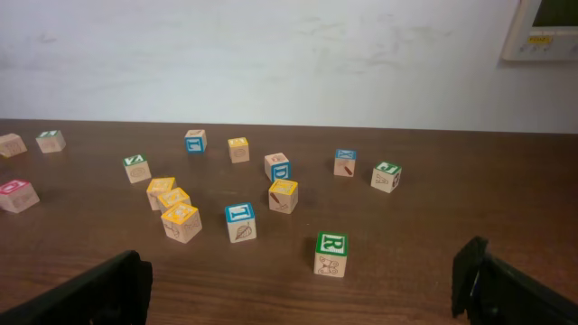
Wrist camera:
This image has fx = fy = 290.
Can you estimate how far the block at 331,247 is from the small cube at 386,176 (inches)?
Close to 6.5 in.
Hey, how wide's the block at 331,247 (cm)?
My estimate is 2.9 cm.
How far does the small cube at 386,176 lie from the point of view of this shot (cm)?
Estimated at 40.6 cm.
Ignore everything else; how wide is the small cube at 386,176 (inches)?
Just about 1.4 in.
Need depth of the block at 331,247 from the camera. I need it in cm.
About 28.5 cm.
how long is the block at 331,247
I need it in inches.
I'd put the block at 331,247 at 1.7 in.
